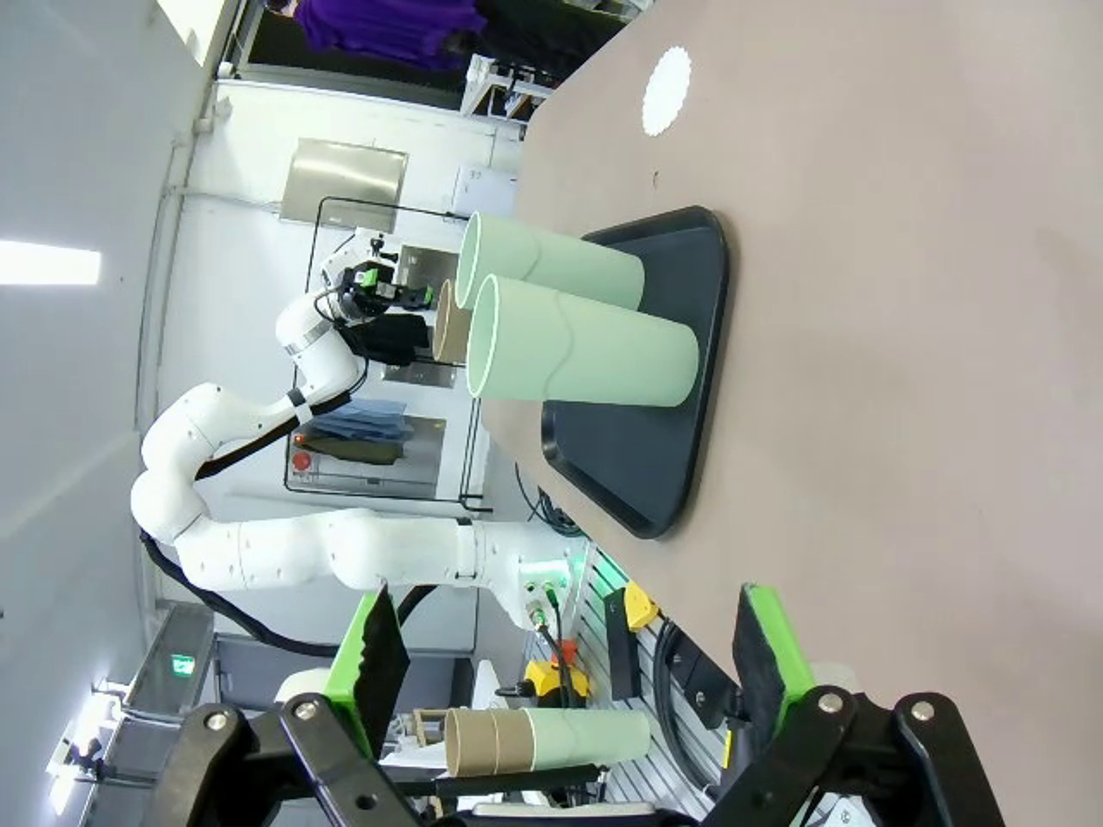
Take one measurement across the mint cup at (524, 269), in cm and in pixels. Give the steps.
Actual size ≈ 17.0 cm
Opposite edges: (459, 259), (642, 289)
Size in the image = √((642 - 459)² + (289 - 259)²) = 185 px
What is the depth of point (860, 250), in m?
0.305
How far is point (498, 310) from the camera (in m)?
0.391
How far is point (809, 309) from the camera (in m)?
0.345
